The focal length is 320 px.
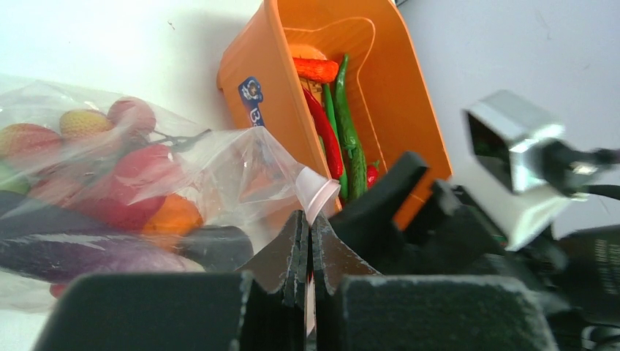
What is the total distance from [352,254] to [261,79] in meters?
0.278

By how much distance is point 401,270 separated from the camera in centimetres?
19.3

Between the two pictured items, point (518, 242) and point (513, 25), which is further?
point (513, 25)

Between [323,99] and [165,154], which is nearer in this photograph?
[165,154]

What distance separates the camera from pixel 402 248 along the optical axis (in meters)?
0.201

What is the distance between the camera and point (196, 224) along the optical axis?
0.849ft

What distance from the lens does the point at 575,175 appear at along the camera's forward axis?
137 millimetres

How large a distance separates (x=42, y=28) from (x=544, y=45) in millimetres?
814

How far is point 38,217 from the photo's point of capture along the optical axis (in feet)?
0.731

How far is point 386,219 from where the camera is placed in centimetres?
20.6

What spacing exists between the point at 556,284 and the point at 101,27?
0.478 metres

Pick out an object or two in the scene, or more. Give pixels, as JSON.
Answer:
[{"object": "zip-top bag", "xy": [241, 157]}]

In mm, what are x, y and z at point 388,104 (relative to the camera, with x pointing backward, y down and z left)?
(-520, -115, -104)

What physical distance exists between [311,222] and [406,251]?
95mm

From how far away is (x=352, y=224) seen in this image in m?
0.200

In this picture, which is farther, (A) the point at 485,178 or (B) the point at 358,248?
(B) the point at 358,248

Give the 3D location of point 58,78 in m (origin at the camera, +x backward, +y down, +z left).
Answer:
(-0.314, -0.098, 0.273)

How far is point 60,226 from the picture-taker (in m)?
0.227
